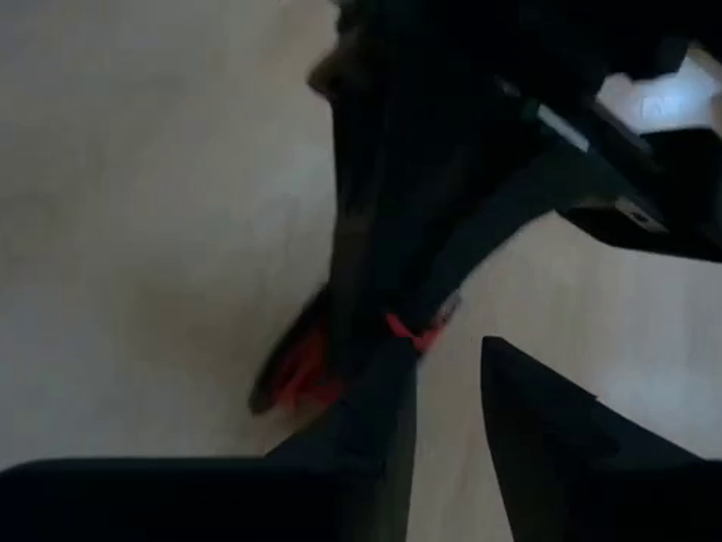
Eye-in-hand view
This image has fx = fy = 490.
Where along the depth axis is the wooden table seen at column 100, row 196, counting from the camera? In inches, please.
7.3 inches.
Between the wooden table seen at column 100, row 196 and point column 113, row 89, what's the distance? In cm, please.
5.2 centimeters.
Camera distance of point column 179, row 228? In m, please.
0.193 meters.
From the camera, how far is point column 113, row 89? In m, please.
0.207 meters.
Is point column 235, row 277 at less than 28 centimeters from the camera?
Yep.
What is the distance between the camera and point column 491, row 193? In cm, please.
11.5 centimeters.
